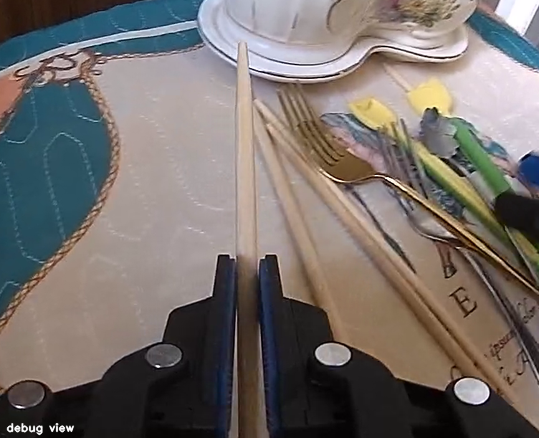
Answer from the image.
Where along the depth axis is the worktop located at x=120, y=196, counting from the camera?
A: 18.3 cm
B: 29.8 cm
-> A
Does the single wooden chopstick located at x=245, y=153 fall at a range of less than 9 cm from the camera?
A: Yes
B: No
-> B
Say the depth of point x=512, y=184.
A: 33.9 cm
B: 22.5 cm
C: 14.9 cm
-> B
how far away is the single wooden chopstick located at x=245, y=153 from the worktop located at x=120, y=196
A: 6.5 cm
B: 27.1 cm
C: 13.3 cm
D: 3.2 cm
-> A
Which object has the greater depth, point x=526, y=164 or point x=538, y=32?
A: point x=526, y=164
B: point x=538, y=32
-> B
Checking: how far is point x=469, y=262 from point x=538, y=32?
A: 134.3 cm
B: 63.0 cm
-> A
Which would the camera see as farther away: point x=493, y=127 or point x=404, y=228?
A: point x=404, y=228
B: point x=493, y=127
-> B
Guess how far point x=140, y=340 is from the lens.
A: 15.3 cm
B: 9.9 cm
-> A
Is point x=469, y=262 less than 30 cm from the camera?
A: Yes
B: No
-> A
